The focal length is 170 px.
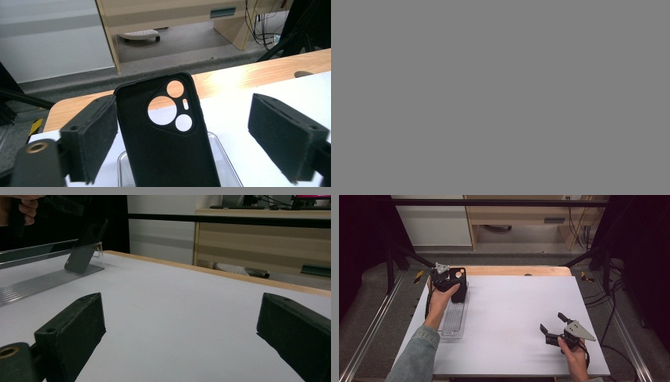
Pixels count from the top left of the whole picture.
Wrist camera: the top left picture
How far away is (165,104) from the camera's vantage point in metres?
0.313

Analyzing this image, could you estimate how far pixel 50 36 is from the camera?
110.5 centimetres

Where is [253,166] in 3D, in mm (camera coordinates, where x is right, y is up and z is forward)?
(115, -97, 222)

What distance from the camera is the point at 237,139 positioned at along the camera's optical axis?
9.93 inches

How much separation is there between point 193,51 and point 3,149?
1.571 metres

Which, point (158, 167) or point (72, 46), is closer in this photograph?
point (158, 167)

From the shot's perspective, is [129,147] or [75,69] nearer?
[129,147]

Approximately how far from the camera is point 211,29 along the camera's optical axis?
6.464ft

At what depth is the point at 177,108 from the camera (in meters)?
0.172

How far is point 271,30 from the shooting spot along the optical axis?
1576 millimetres

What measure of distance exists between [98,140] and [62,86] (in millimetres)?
1496

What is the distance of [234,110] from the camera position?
291 mm

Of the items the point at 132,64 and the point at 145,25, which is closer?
the point at 145,25

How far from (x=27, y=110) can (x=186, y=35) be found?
1.598 m

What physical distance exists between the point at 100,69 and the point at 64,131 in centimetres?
142.1

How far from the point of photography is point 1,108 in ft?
3.436

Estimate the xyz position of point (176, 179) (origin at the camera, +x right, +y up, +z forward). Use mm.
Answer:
(11, -85, 166)
